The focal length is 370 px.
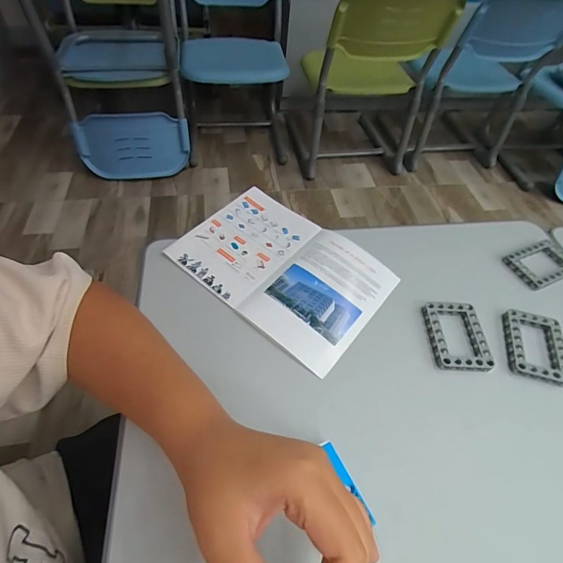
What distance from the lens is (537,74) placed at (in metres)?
1.280

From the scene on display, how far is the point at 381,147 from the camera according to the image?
5.014ft

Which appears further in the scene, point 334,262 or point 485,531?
point 334,262

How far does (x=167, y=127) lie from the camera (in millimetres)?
1255

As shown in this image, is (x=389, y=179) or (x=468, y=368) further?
(x=389, y=179)

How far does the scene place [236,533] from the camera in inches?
6.89

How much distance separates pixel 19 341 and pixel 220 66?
117.3cm

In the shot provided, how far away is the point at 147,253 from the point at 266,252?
133mm

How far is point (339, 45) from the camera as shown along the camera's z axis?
104.9 cm

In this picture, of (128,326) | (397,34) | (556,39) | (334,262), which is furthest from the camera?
(556,39)

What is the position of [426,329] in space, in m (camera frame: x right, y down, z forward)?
(0.144, 0.047, 0.374)

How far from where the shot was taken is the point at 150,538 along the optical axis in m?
0.266

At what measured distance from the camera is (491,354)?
0.355 m

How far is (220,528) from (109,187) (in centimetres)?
140.3

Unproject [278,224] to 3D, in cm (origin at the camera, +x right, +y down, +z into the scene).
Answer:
(-0.4, -6.9, 44.4)

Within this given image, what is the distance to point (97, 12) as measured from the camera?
4.510ft

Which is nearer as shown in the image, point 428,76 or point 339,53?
point 339,53

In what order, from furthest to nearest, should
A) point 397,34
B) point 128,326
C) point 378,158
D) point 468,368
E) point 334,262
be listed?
point 378,158 → point 397,34 → point 334,262 → point 468,368 → point 128,326

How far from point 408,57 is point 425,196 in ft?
1.687

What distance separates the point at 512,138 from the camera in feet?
5.537

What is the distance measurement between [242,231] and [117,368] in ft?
0.726

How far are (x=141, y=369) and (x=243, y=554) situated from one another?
0.140 m

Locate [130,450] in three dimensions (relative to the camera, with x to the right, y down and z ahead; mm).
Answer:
(-119, 132, 294)
